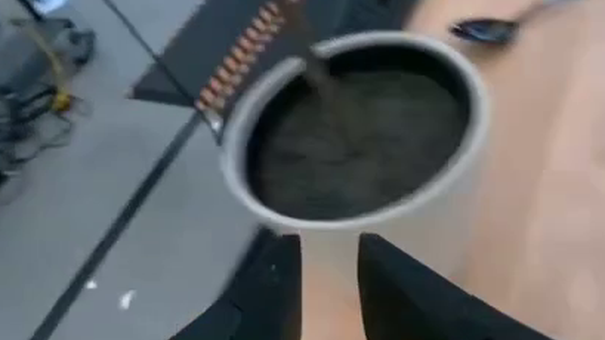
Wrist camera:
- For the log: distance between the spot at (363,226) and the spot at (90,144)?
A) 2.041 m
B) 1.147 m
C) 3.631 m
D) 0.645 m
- A)
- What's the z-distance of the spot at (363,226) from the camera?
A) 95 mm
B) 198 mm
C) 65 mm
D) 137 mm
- B)
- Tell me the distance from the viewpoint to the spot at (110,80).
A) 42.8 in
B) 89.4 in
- B)
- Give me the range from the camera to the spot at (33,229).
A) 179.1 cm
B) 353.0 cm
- A)
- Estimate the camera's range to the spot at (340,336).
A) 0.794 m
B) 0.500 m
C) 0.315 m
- C)
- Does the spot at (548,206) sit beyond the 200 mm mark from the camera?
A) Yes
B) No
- A)
